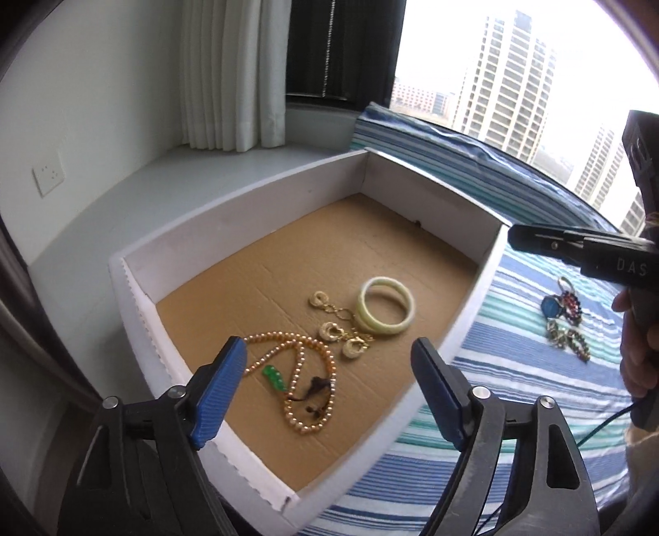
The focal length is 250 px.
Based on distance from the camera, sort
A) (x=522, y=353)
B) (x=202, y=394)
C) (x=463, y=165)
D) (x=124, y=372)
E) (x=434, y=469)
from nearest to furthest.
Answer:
(x=202, y=394), (x=434, y=469), (x=124, y=372), (x=522, y=353), (x=463, y=165)

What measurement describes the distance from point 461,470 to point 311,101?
91.5 cm

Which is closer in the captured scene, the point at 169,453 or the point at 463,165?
the point at 169,453

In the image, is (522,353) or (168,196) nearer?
(522,353)

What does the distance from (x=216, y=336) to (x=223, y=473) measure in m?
0.186

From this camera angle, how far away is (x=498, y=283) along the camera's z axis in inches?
15.11

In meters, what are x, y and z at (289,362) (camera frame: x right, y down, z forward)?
(-0.041, 0.098, 0.263)

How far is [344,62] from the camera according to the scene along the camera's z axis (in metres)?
0.597

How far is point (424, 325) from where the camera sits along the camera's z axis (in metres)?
0.311

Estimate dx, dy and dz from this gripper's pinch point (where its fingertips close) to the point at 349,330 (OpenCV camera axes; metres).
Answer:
(0.027, 0.034, 0.169)

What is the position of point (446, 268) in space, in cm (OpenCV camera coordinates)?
(19.7, -0.7, 39.0)

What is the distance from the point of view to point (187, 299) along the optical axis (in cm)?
30.2

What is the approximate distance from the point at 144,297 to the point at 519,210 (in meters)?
0.854

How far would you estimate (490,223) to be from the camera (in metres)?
0.353

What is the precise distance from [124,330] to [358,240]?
385mm

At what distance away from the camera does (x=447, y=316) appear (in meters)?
0.323

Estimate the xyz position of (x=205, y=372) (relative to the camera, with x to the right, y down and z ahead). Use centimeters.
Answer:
(-4.6, 3.8, 8.4)

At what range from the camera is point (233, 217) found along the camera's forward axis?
1.068 ft

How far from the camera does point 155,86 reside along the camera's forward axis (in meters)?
0.483

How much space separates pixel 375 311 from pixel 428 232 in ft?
0.730

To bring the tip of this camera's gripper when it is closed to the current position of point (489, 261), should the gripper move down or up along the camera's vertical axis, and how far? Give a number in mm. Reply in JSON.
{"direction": "up", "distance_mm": 48}

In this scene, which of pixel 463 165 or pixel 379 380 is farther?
pixel 463 165

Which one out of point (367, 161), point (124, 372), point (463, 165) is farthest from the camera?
point (463, 165)

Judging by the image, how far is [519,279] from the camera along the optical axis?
395mm

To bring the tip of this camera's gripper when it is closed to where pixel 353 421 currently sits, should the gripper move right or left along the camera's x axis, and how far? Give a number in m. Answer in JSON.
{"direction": "right", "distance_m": 0.027}

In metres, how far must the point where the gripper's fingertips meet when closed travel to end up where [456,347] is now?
0.123

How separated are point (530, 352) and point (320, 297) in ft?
1.121
